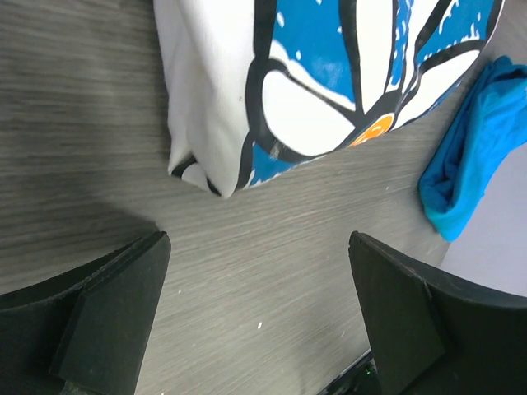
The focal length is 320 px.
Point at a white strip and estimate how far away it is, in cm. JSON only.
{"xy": [300, 119], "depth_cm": 12.6}
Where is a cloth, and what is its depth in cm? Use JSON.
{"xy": [278, 84], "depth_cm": 10.9}
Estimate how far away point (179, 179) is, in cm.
14.8
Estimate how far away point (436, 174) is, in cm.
35.7
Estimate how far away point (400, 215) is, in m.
0.361
